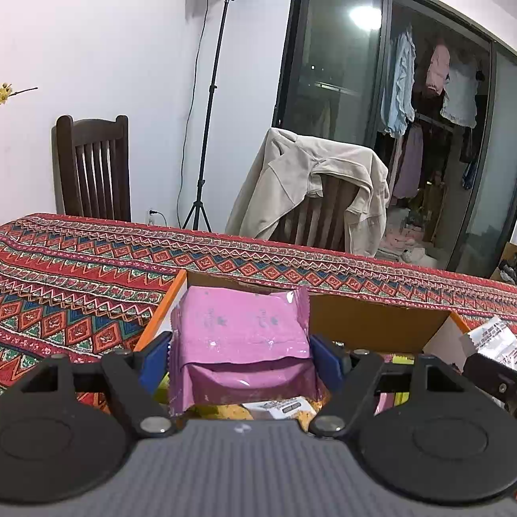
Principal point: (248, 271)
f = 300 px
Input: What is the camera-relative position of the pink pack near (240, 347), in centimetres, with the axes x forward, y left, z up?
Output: (12.9, 0.1, -3.7)
